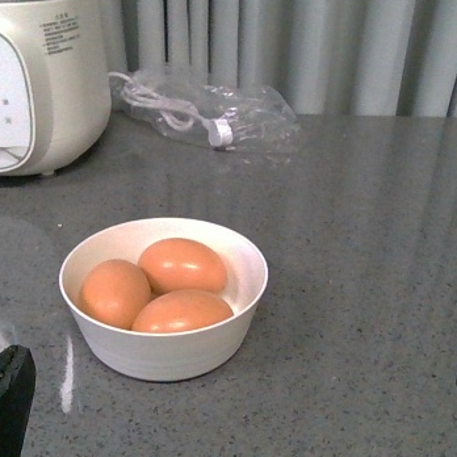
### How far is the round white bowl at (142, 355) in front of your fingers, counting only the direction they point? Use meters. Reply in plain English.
In the pointing direction, the distance still to close between the jaws and the round white bowl at (142, 355) is 0.127 meters.

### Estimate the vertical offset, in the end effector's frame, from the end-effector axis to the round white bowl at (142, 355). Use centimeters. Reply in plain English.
The up/down move of the end effector in its own frame that lines it up with the round white bowl at (142, 355) is 11.4 centimeters down.

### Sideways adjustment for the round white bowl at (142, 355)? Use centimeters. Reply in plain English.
Laterally, the round white bowl at (142, 355) lies away from the gripper tips by 3.5 centimeters to the left.

